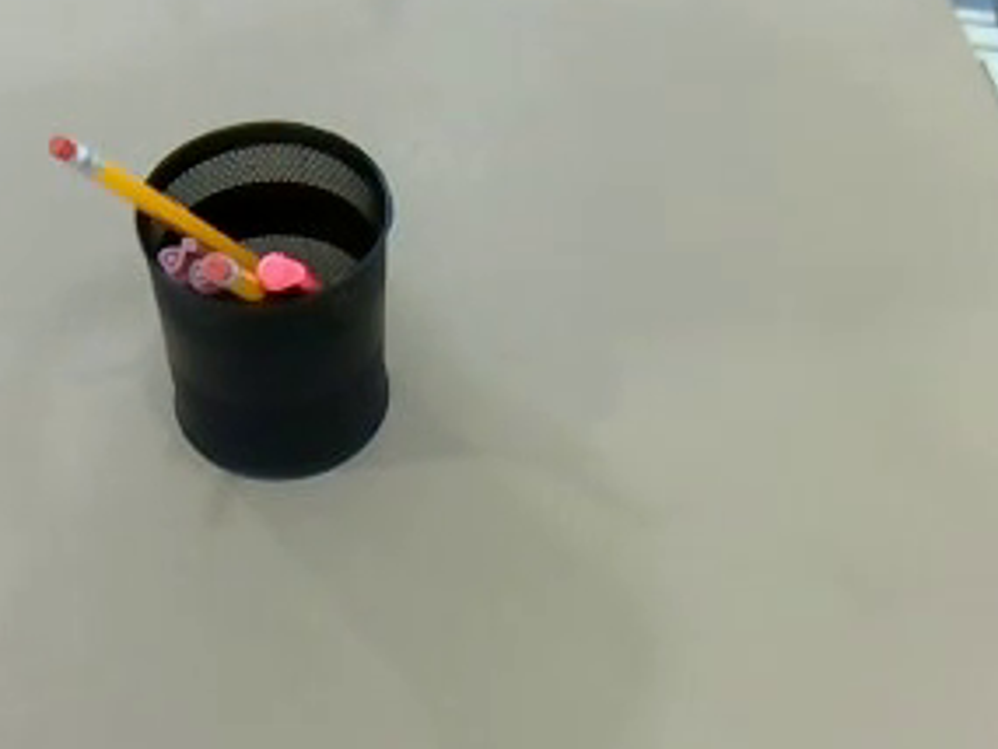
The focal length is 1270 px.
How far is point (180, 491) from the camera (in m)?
0.46
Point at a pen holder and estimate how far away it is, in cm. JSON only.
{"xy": [278, 376], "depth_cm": 40.9}
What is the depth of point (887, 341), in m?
0.49
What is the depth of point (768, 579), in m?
0.44
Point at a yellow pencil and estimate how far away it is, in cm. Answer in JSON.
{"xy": [176, 215], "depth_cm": 36.8}
